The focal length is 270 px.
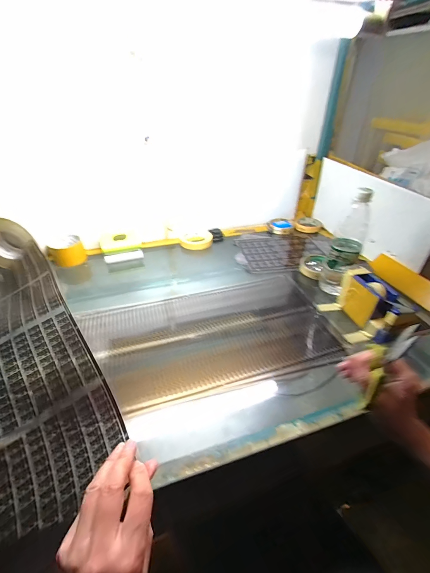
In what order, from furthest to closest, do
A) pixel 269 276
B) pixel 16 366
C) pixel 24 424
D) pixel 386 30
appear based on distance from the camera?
pixel 386 30, pixel 269 276, pixel 16 366, pixel 24 424

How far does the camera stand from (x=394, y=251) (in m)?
0.69

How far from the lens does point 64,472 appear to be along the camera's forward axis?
29.5 centimetres

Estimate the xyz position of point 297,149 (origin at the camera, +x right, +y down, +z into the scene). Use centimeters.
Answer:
(26.0, -43.0, 84.0)

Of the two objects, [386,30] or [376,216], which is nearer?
[376,216]

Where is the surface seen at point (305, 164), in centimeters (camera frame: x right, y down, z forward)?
(29.9, -40.5, 88.9)

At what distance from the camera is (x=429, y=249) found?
60.7cm

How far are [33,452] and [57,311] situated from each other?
0.661 feet

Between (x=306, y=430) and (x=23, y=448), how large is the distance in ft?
1.17

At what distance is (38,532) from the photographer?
0.26m

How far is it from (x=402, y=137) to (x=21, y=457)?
111.4 centimetres

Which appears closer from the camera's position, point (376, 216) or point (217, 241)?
point (376, 216)

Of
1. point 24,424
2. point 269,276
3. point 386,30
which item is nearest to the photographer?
point 24,424

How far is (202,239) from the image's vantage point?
843 mm

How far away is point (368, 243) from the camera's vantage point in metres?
0.74

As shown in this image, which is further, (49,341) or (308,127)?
(308,127)

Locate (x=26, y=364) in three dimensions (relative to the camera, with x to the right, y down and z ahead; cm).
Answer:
(-27.0, 11.1, 38.2)

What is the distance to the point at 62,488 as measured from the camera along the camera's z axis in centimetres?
28.4

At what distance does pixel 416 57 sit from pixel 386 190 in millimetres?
526

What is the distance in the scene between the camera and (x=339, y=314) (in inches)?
23.45

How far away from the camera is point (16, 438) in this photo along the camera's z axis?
32.6cm

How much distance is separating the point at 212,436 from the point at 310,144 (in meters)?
0.90

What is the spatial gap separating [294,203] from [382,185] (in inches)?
13.29
